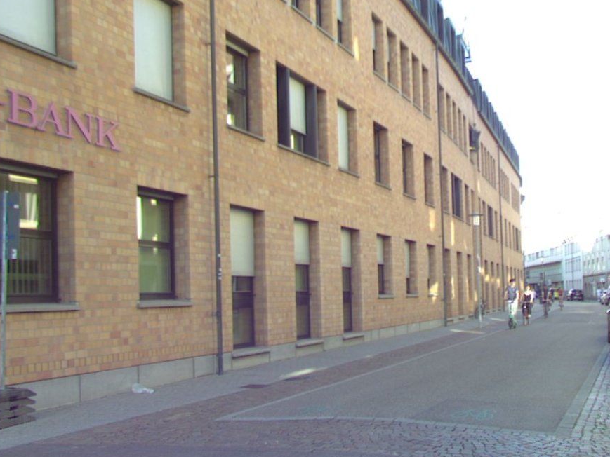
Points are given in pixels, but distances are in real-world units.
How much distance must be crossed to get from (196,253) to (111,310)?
2.66m

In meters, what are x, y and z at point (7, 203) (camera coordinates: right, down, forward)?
(-3.88, -0.31, 9.50)

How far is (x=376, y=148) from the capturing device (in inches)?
992

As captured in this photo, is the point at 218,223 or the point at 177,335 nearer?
the point at 177,335

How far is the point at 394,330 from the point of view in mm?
24398

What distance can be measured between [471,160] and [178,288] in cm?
3017

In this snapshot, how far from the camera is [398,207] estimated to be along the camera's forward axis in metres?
25.7

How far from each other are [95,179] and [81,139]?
2.22 ft

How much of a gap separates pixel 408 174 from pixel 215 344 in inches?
598

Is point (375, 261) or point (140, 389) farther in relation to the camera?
point (375, 261)

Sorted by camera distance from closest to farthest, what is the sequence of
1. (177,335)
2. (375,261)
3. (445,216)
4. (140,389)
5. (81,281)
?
(81,281) → (140,389) → (177,335) → (375,261) → (445,216)

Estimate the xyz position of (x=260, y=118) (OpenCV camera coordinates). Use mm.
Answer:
(-1047, -2546, 16990)

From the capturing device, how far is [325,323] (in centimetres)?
1937

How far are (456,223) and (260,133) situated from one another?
65.0 feet

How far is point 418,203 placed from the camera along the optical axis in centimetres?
2798

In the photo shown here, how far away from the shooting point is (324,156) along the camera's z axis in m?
20.3

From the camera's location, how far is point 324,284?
19.5 meters

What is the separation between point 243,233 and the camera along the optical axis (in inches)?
644

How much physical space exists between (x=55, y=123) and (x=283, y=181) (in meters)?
7.40

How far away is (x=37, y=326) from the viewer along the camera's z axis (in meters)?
10.5

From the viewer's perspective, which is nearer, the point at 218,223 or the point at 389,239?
the point at 218,223

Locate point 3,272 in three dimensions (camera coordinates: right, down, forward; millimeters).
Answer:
(-3931, 569, 9443)

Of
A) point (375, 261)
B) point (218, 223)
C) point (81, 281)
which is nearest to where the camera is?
point (81, 281)
